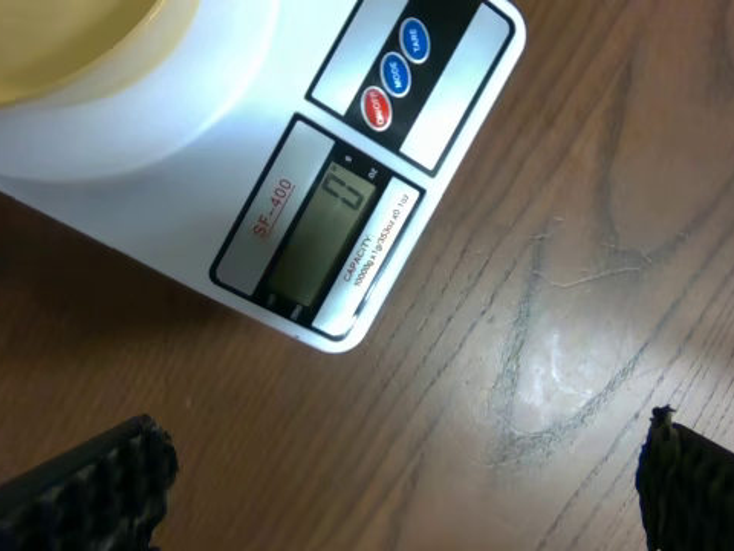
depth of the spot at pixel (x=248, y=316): 208 mm
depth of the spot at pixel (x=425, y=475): 217 mm
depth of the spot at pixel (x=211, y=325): 207 mm
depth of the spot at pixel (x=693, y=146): 209 mm
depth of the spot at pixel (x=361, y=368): 212 mm
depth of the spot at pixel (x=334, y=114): 182 mm
